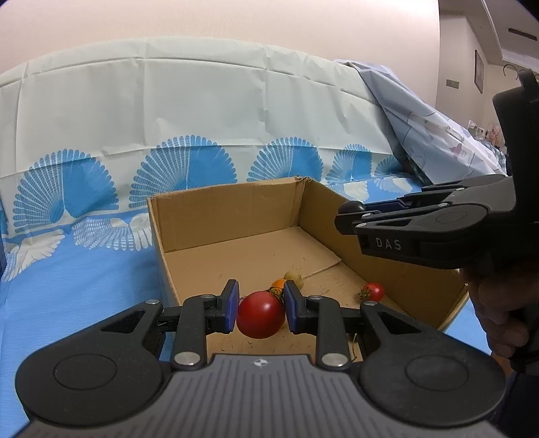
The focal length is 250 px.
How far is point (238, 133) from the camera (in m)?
0.612
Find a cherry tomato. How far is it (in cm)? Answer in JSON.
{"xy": [372, 291], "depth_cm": 31.0}
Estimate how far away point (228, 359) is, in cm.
6.0
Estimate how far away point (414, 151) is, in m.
0.910
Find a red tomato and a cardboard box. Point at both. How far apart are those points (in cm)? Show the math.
Red tomato: at (260, 319), depth ~ 13.3 cm
Cardboard box: at (232, 215), depth ~ 41.6 cm
Offset across the image ~ 8.4 cm
Depth offset = 41.6 - 13.3 = 28.3 cm
Distance = sqrt(offset across the image**2 + depth offset**2) = sqrt(8.4**2 + 28.3**2) = 29.5 cm
